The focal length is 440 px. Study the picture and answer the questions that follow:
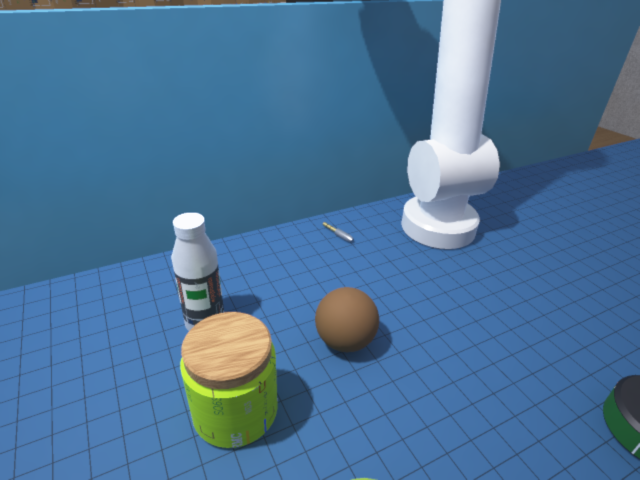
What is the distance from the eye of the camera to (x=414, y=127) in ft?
3.014

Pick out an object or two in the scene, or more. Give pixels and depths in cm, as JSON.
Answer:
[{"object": "ball", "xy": [347, 319], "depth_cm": 44.6}, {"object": "jar", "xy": [230, 378], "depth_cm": 33.9}]

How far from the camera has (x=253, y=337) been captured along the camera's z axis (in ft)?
1.220

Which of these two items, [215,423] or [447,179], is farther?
[447,179]

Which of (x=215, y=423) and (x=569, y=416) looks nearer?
(x=215, y=423)

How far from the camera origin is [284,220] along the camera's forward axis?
0.892 m

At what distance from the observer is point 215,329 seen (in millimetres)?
378

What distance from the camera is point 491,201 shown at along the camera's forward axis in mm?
780

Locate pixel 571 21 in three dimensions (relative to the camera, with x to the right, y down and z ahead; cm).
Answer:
(55.5, -48.2, 96.3)

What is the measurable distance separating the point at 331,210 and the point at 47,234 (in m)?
0.520

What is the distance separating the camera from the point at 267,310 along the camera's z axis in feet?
1.761

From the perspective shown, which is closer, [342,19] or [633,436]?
[633,436]

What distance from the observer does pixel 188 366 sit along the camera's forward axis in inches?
13.64

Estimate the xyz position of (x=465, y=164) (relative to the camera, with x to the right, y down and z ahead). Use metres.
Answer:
(0.198, -0.103, 0.594)

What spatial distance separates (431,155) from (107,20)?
0.468 meters

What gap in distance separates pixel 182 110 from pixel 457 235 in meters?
0.462

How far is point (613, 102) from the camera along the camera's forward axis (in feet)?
9.140

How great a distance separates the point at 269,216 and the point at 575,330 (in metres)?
0.556
